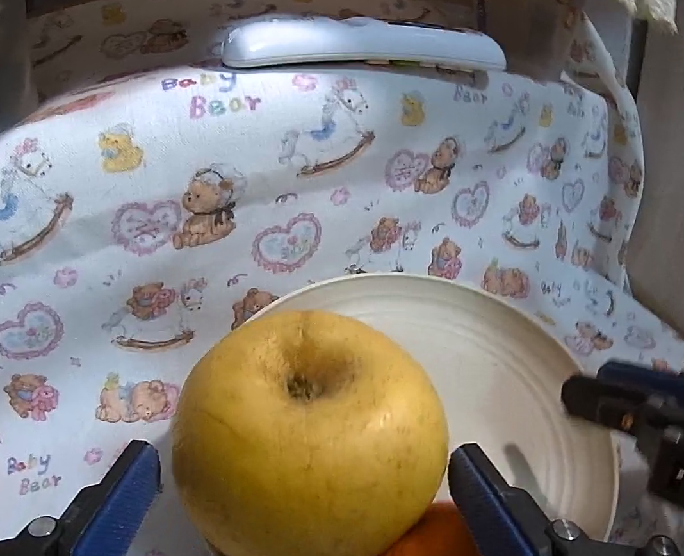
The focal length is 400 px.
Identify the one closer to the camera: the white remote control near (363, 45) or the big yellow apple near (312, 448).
The big yellow apple.
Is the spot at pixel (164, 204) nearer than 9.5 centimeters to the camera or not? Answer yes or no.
No.
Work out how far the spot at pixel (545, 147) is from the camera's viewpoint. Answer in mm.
Roughly 260 millimeters.
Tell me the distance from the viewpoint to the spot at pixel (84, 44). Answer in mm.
Roughly 177 millimeters.
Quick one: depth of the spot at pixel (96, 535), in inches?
Roughly 2.2 inches.
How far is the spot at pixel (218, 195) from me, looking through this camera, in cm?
Roughly 15.7 centimeters.
